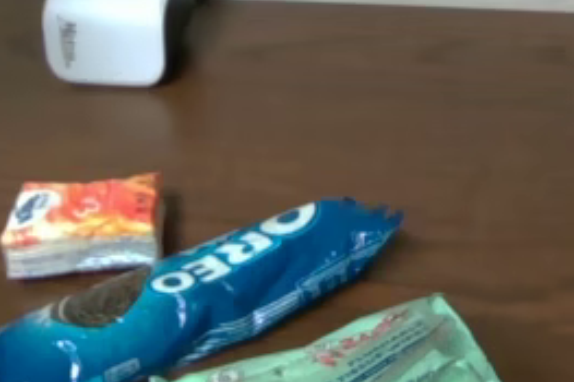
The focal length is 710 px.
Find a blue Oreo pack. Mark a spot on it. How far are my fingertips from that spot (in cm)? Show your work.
Where the fingertips would meet: pixel (278, 362), depth ≈ 9.5 cm
Blue Oreo pack: pixel (230, 287), depth ≈ 29.5 cm
Forward = object depth − fingertip depth = 29.5 − 9.5 = 20.0 cm
Right of the fingertips ≈ -2.0 cm
Down from the fingertips ≈ 4.2 cm
Total distance = √(forward² + right² + down²) = √(20.0² + (-2.0)² + 4.2²) = 20.5 cm
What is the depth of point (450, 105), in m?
0.465
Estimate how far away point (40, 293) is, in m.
0.333
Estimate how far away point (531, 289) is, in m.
0.324
